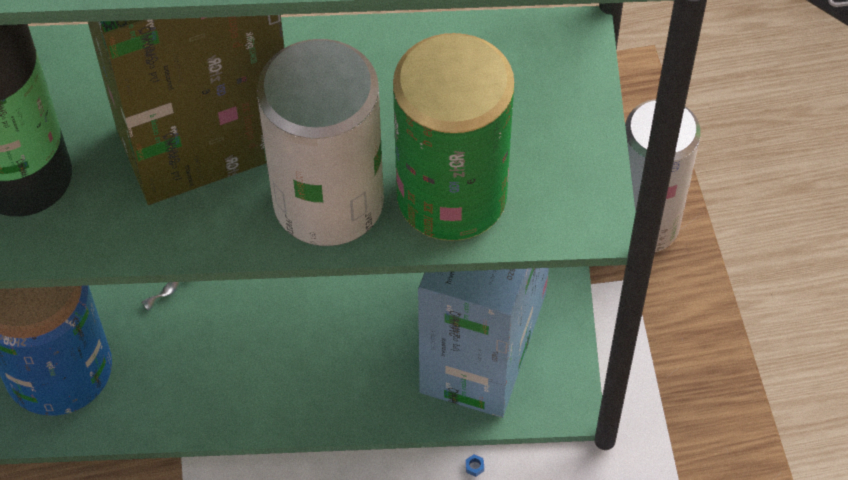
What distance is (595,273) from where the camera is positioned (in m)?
1.36

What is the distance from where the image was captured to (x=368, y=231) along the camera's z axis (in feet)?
3.53

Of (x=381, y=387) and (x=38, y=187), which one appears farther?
(x=381, y=387)

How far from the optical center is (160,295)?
4.363ft

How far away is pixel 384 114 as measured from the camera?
1118mm

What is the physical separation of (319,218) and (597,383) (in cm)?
34.1

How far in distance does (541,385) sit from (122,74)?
1.487 ft

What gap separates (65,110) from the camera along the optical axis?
112.1 centimetres

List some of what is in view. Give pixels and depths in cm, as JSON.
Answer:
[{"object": "jar", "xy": [52, 348], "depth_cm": 120.3}]

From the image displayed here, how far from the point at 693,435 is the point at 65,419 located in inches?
17.60

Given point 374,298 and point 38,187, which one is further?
point 374,298

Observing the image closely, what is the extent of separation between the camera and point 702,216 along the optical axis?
1383 millimetres

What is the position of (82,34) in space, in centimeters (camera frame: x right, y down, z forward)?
(-21.7, -13.1, 115.1)

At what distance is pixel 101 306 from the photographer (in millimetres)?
1335

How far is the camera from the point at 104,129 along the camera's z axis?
1113 millimetres

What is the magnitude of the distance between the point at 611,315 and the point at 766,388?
2.974ft

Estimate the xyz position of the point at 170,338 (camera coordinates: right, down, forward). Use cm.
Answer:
(-18.5, 7.2, 132.1)

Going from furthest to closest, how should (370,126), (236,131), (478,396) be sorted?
(478,396) > (236,131) > (370,126)
